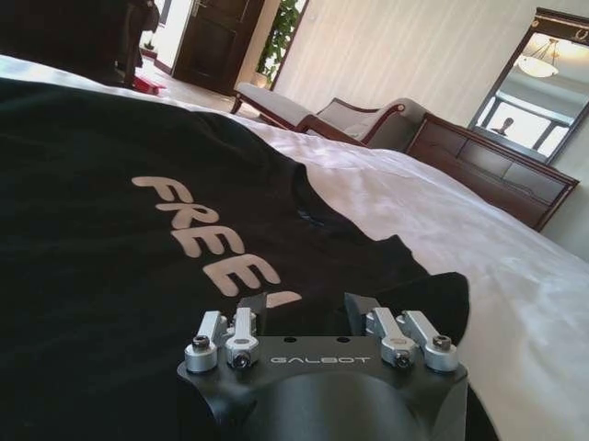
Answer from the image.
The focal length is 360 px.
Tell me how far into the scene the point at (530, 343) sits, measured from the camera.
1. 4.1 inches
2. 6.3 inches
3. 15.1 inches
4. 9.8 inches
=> 3.
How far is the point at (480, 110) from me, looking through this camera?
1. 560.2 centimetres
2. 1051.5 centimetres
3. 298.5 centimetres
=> 3.
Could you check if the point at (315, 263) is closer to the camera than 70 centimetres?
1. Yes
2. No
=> 1.
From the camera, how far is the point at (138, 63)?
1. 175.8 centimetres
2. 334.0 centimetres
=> 2.
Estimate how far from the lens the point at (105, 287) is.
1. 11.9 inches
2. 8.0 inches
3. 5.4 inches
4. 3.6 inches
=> 2.
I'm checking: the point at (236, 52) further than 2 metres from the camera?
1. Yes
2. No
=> 1.
